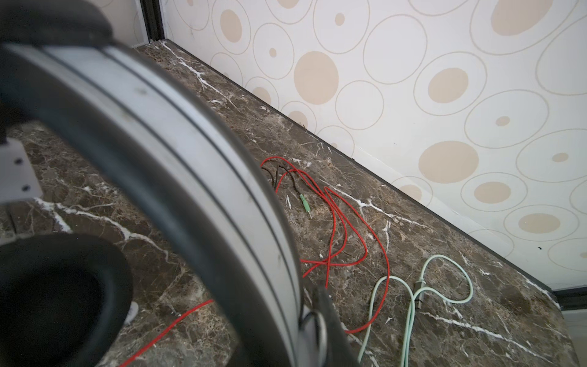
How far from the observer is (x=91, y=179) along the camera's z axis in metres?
0.29

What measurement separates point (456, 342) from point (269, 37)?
0.64m

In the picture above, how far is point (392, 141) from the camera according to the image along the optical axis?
0.47 m

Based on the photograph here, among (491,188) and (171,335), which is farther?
(491,188)

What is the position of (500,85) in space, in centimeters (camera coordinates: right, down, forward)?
(33.8, -14.5, 33.5)

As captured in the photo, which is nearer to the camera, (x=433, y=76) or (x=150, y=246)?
(x=150, y=246)

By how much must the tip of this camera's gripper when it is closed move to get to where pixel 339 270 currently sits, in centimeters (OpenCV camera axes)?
(7.8, 8.8, 24.5)

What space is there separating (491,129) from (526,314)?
359 millimetres

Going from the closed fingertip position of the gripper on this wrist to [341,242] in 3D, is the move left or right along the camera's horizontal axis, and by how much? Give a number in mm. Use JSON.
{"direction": "right", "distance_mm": 87}

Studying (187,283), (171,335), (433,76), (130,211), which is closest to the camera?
(171,335)

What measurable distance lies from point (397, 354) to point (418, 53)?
1.482 feet

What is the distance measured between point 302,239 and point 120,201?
0.28m

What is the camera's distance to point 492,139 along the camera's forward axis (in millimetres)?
385

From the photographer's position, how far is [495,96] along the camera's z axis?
34.6cm

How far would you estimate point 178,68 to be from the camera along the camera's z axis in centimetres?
47.6

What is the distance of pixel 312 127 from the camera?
1.750 ft

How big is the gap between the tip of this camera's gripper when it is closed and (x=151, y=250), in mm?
260

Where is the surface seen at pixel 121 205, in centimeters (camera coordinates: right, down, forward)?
(-24.2, 3.2, 28.9)

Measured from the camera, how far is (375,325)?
31.0 cm

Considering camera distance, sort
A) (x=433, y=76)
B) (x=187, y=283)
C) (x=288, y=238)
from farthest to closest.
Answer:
1. (x=433, y=76)
2. (x=187, y=283)
3. (x=288, y=238)

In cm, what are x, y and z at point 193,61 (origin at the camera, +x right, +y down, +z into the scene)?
(-24.5, -27.6, 50.8)

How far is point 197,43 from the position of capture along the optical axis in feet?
1.74

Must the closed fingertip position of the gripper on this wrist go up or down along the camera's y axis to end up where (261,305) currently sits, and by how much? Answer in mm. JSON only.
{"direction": "up", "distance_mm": 21}

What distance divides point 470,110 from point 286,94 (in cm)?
37.2

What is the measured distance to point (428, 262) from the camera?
40.8 centimetres

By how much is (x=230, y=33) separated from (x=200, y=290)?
50.0 centimetres

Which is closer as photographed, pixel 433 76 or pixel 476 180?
pixel 433 76
